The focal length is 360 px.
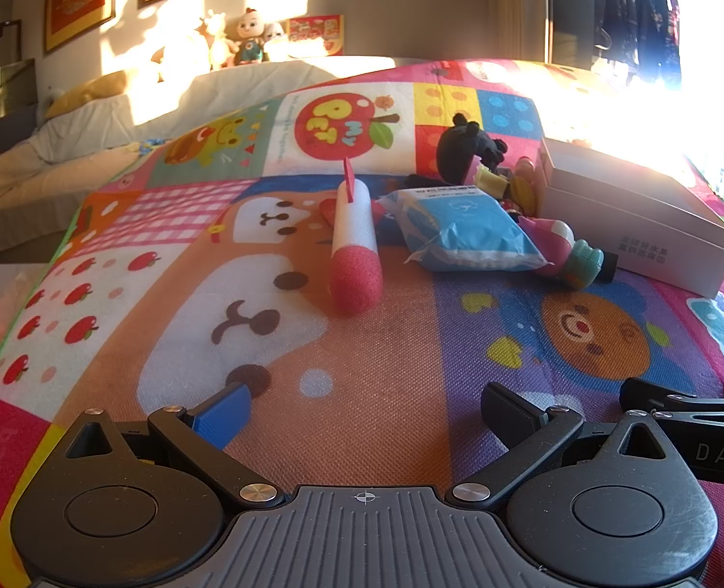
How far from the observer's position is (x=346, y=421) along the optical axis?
0.487 feet

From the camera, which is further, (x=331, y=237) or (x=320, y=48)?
(x=320, y=48)

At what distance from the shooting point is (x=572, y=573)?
3.5 centimetres

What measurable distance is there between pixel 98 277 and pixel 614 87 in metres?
0.870

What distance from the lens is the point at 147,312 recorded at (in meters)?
0.211

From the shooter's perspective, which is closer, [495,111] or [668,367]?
[668,367]

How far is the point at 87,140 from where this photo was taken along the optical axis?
53.31 inches

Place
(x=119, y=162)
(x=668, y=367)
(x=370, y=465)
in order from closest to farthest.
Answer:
(x=370, y=465), (x=668, y=367), (x=119, y=162)

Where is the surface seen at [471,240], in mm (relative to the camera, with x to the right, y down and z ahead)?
(65, -32, 208)

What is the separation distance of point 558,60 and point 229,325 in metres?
1.488

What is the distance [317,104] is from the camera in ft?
1.604

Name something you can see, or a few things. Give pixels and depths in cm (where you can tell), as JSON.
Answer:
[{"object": "black plush", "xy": [465, 148]}, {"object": "sofa", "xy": [97, 126], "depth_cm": 133.3}, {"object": "blue tissue pack", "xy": [465, 230], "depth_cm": 20.9}]

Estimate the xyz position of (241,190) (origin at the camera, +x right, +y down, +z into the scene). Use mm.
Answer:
(-144, -124, 402)

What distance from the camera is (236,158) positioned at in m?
0.467

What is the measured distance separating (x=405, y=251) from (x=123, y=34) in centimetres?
219.6

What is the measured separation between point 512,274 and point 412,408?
0.141 m

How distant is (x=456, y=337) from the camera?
0.628ft

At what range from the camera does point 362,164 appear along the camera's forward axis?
454mm
